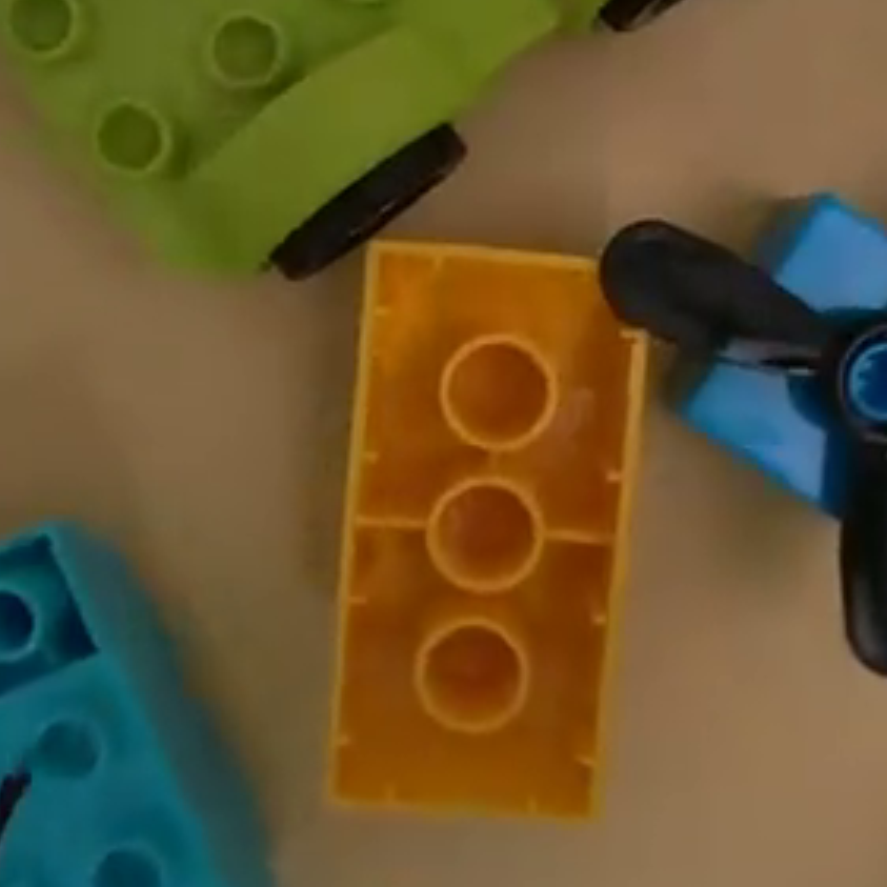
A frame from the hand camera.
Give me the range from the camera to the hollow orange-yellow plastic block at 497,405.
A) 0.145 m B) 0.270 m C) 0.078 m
A) 0.145 m
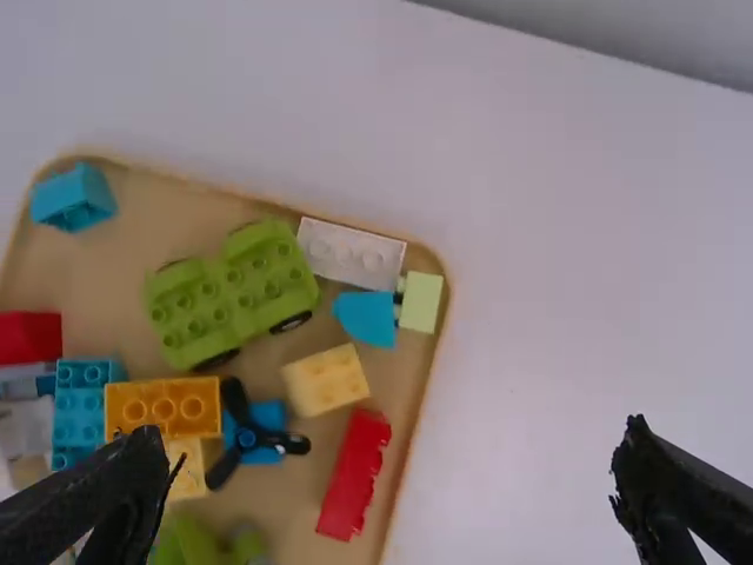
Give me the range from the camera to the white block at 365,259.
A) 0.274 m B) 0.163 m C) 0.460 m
A) 0.274 m
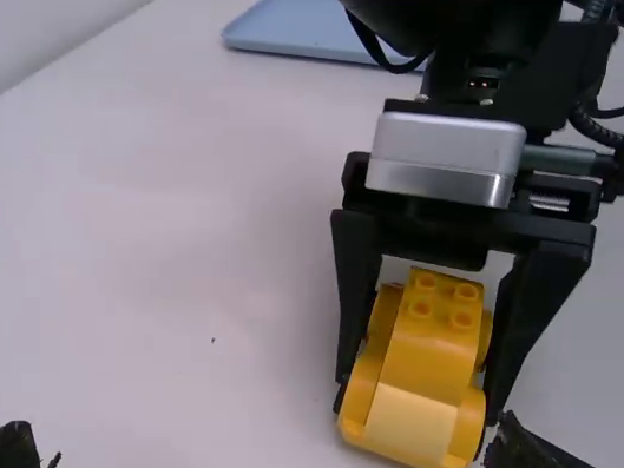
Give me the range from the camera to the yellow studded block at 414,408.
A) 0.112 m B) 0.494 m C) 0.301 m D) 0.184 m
D) 0.184 m
